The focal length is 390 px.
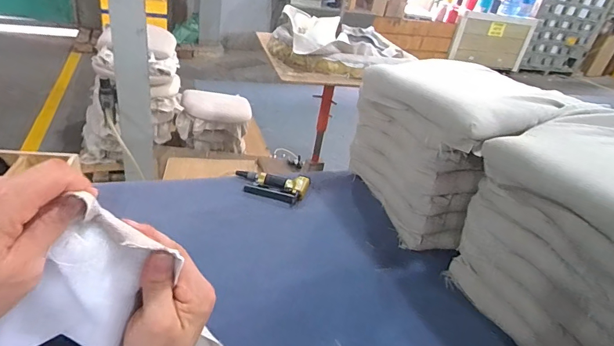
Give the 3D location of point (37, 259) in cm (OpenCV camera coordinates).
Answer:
(-17.3, 5.6, 25.2)

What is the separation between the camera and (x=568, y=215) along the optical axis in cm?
76.4

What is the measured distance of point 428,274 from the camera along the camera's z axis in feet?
3.55

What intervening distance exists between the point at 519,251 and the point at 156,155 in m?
2.07

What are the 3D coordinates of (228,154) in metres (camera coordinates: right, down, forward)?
(-0.526, -0.126, 2.637)

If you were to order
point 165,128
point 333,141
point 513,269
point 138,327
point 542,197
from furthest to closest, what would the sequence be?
point 165,128, point 333,141, point 513,269, point 542,197, point 138,327

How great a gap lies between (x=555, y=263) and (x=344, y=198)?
671 millimetres

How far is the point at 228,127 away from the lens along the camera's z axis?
8.380ft

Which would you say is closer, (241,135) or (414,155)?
(414,155)

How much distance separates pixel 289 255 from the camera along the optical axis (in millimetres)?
1118

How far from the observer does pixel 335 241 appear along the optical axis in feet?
3.87

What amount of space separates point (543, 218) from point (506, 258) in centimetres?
16.0

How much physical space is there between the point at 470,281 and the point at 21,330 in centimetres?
99.9

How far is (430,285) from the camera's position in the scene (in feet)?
3.42

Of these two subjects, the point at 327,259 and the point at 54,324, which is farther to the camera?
the point at 327,259

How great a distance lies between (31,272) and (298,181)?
110.2 cm

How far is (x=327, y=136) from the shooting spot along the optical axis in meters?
2.08

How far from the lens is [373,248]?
117.2cm

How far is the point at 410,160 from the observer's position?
107.3 cm

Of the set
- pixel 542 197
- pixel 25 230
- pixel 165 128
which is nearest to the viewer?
pixel 25 230

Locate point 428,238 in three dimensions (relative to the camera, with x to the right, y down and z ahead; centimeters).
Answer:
(35.2, 19.1, 114.5)

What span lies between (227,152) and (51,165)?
2.40 metres

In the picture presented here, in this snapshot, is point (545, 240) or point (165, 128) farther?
point (165, 128)
